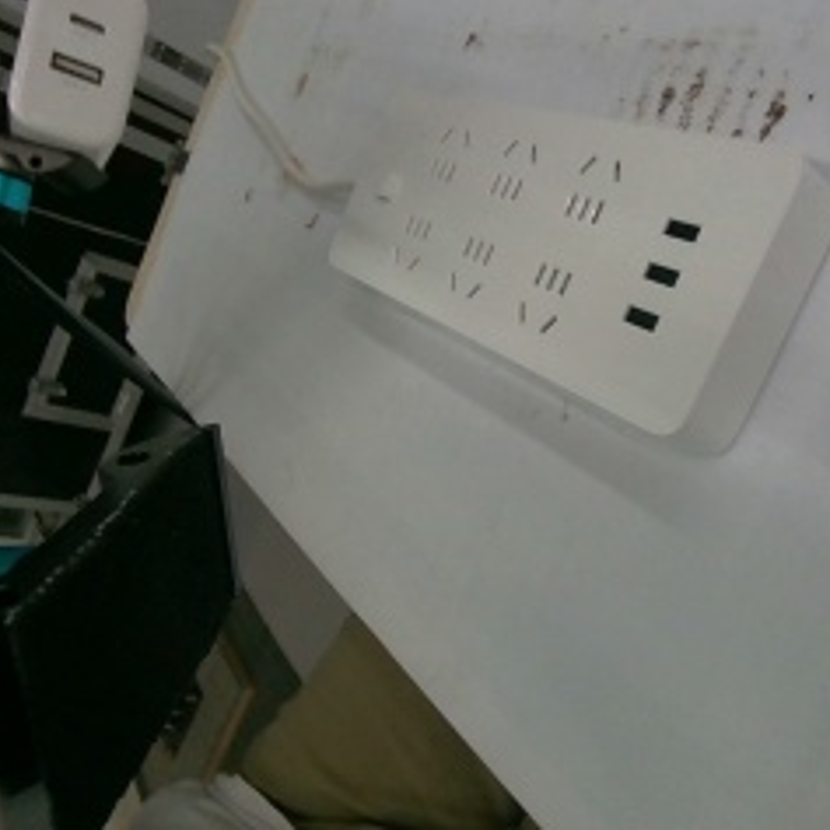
Moving the white power strip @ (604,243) only sideways to close the gap with the white charger block @ (78,54), does it go left or right?
left

If the frame stays fixed, which way must the picture move to put the white power strip in the centre, left or right?
left

Suppose a toy car drives from the white charger block @ (78,54) straight to the photo's right side. Does it have to cross the middle of the photo?
yes

